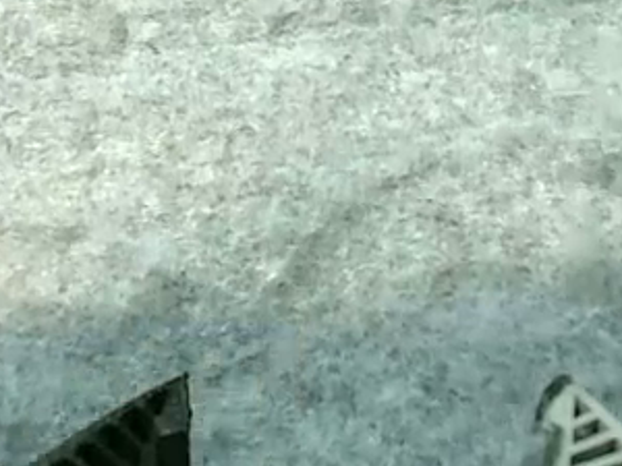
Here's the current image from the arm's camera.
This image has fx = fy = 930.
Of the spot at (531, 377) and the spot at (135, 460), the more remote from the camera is the spot at (531, 377).
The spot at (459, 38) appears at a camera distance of 0.17m.
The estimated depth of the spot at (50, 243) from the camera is 0.16m.
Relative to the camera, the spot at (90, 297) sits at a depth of 0.16m.
